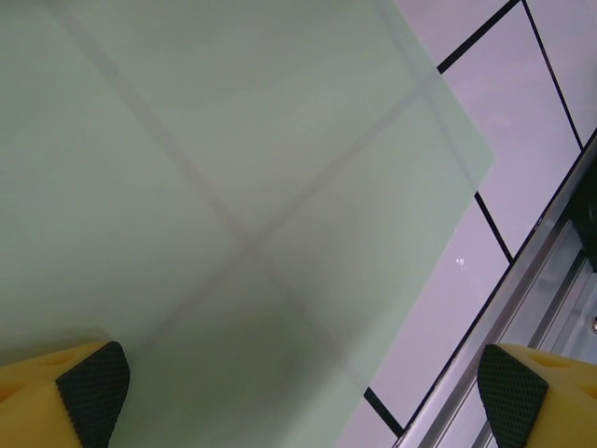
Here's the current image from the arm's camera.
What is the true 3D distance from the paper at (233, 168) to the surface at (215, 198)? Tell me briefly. ~1.1 centimeters
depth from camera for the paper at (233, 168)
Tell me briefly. Approximately 11.3 centimeters.
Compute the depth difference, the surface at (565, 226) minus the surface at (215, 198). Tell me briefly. About 10.1 centimeters further away.
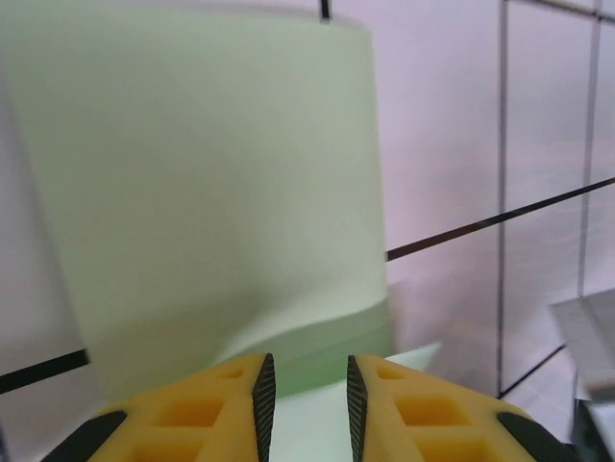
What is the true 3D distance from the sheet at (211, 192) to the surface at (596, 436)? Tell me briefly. ~15.8 centimeters
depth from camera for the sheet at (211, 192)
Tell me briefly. Approximately 10.1 centimeters.
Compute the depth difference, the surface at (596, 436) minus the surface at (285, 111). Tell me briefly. About 2.5 centimeters further away.
